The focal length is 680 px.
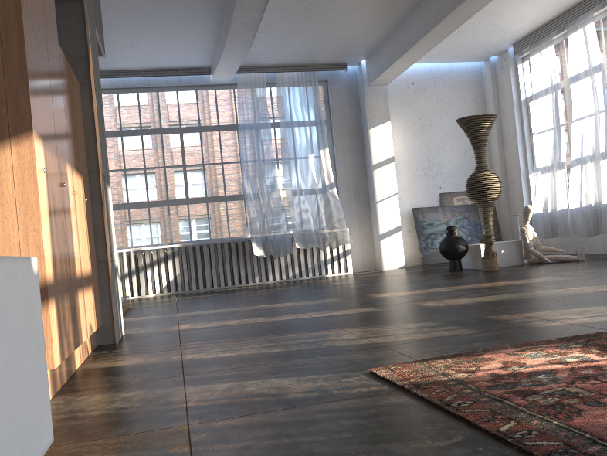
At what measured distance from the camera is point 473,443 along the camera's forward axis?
192cm

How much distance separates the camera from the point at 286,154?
41.7ft

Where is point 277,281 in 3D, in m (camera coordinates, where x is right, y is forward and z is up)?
(-0.46, 12.49, -0.98)

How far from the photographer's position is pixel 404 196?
1338cm

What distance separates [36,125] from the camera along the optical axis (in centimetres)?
339

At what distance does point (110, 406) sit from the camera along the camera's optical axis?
303 centimetres

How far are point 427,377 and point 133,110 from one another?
10.7 m

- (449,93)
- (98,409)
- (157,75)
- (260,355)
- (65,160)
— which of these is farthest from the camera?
(449,93)

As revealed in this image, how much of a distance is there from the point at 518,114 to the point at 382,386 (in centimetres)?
1113

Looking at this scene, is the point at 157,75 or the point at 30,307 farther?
the point at 157,75

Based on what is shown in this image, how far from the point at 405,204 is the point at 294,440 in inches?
451

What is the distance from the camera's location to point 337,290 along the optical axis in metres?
8.65

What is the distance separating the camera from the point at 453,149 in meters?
13.6

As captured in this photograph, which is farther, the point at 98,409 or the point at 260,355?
the point at 260,355

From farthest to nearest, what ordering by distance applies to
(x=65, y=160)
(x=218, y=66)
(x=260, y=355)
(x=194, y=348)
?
(x=218, y=66) > (x=194, y=348) > (x=65, y=160) > (x=260, y=355)

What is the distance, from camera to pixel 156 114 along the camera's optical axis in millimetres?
12547

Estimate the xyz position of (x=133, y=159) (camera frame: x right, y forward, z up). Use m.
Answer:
(-3.00, 12.44, 1.22)

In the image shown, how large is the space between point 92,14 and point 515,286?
15.2 ft

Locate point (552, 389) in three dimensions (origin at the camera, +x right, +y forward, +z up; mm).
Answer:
(876, 2346, -569)

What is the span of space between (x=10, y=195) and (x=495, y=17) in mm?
9379

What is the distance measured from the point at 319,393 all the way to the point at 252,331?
8.25ft

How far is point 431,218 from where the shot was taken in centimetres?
1330

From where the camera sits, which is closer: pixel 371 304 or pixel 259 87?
pixel 371 304
